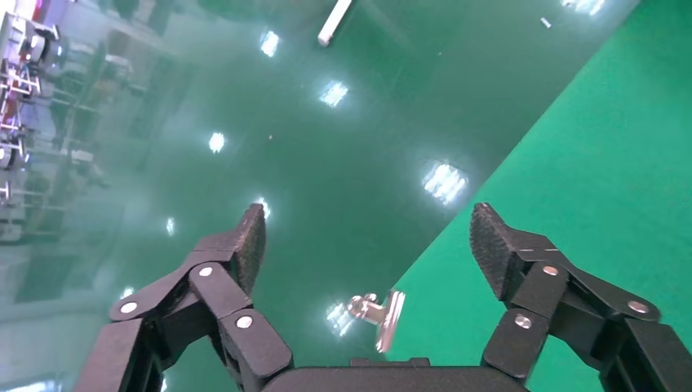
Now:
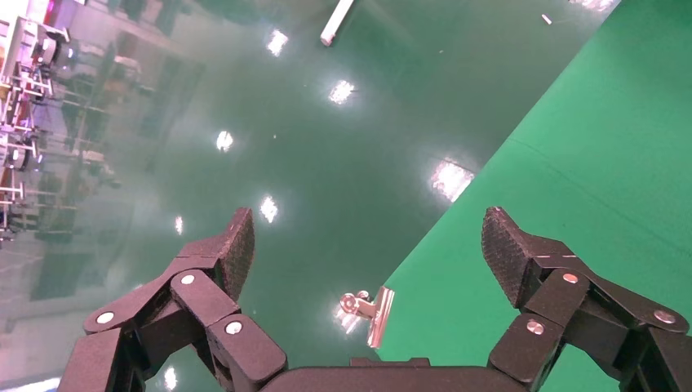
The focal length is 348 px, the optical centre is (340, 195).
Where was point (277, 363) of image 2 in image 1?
on the gripper
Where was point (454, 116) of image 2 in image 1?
[459, 118]
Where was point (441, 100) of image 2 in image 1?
[446, 101]
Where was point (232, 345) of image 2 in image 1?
on the gripper
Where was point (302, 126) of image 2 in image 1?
[299, 128]
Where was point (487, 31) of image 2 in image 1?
[494, 30]
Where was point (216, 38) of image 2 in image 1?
[211, 36]
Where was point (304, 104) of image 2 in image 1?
[302, 105]
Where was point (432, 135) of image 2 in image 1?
[436, 138]
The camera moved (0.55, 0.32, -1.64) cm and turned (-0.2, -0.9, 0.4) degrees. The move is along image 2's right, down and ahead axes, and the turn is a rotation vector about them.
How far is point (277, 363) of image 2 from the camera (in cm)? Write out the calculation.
In image 1: it moves with the camera, so can't triangulate
Estimated depth ≈ 7.5 cm
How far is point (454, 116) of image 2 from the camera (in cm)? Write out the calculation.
In image 1: (459, 118)
Lens distortion: small
With the camera's turn undone = (459, 118) rotated by (0.2, 0.9, -0.4) degrees = (465, 115)
Shift in x = 465 - 454 = 11 px
Pixels from centre = 465 - 340 = 125 px
Depth = (focal length * move right - pixels from centre * move ahead) / shift = (348 * 0.55 - 125 * (-1.64)) / 11 = (191.4 - (-205)) / 11 = 396.4 / 11 = 36.0 cm
